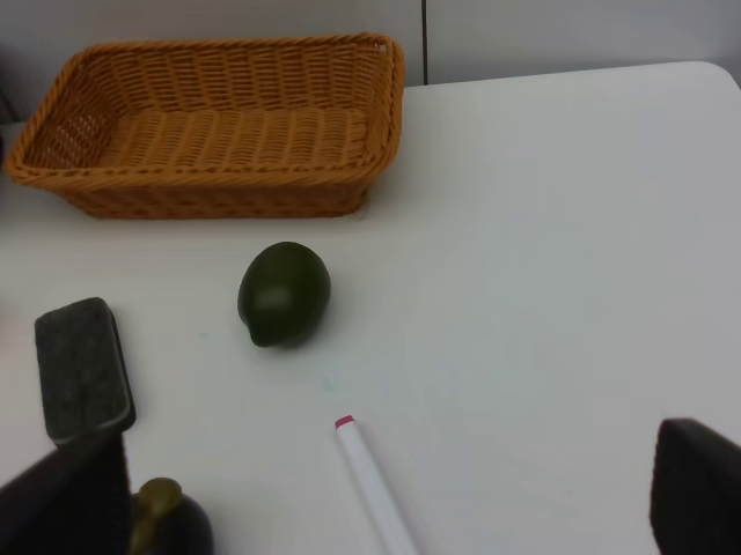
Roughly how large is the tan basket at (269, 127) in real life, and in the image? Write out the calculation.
True span ≈ 29.5 cm
Opposite edges: (20, 136), (399, 123)
Apparent span = √((399 - 20)² + (136 - 123)²) = 379 px
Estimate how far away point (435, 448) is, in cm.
41.4
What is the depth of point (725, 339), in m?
0.458
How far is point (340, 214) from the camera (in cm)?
55.6
